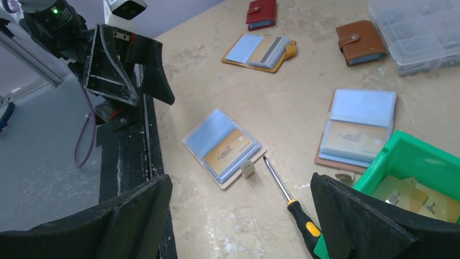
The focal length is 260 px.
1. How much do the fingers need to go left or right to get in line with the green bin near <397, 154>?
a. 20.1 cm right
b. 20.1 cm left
a
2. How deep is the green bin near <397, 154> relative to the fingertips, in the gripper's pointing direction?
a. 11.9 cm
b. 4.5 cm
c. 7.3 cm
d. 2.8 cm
a
